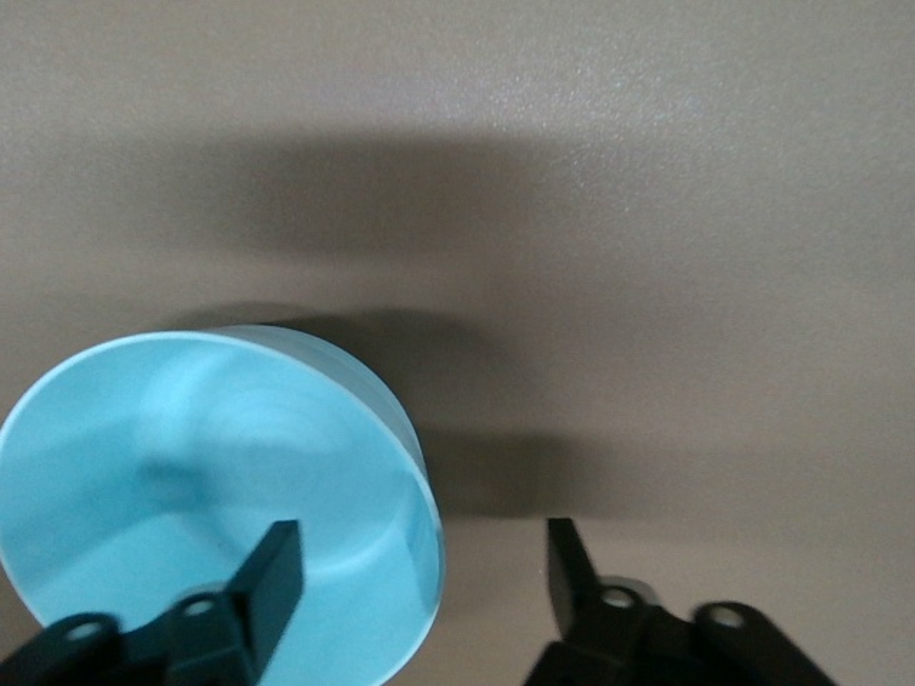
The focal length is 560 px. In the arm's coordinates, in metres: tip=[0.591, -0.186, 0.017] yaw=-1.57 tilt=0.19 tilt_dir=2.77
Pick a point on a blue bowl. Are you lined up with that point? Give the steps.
Blue bowl: at (216, 472)
Spot straight below the gripper: (424, 546)
Gap right in the image ≈ -0.074 m
Gap up in the image ≈ 0.009 m
Image right, in the arm's axes = (cos(yaw), sin(yaw)) = (cos(-1.57), sin(-1.57)) = (0.001, -1.000)
Image up, in the arm's axes = (-sin(yaw), cos(yaw)) = (1.000, 0.001)
Move = gap right × image right + gap up × image up = -0.074 × (0.001, -1.000) + 0.009 × (1.000, 0.001) = (0.009, 0.074) m
Goal = tip + move = (0.591, -0.186) + (0.009, 0.074) = (0.600, -0.112) m
Distance to move = √(0.009² + 0.074²) = 0.075 m
Lined up (within 0.02 m)? 0.075 ≥ 0.02, so no
